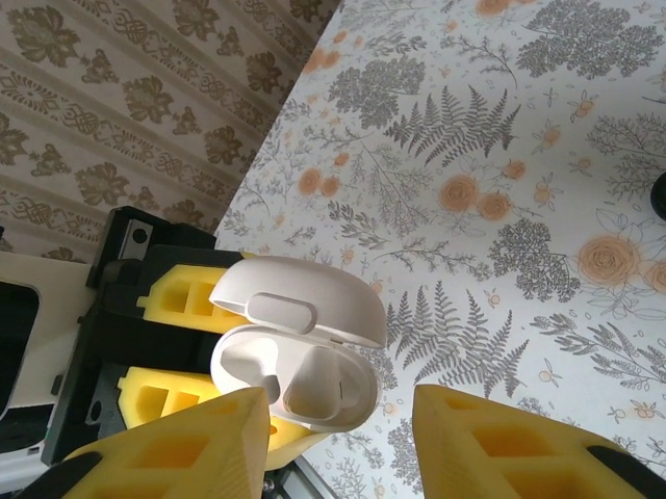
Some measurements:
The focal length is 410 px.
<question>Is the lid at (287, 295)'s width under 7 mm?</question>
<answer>no</answer>
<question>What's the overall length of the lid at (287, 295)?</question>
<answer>41 mm</answer>
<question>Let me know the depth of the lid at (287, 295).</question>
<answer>92 mm</answer>
